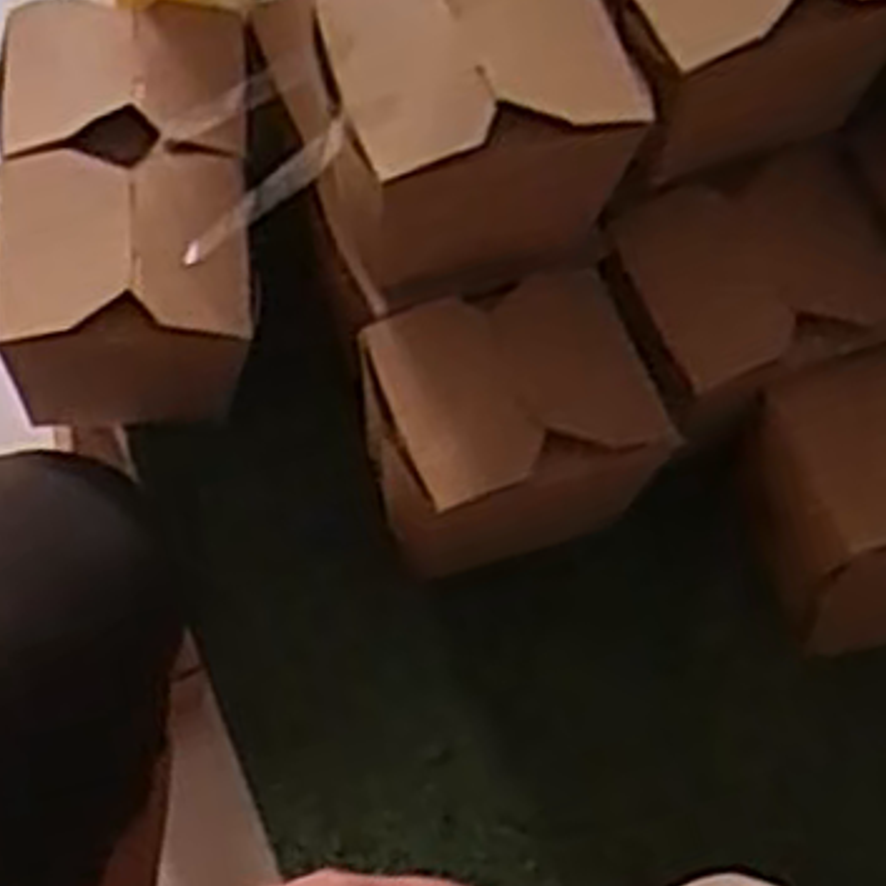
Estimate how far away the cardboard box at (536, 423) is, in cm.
63.8
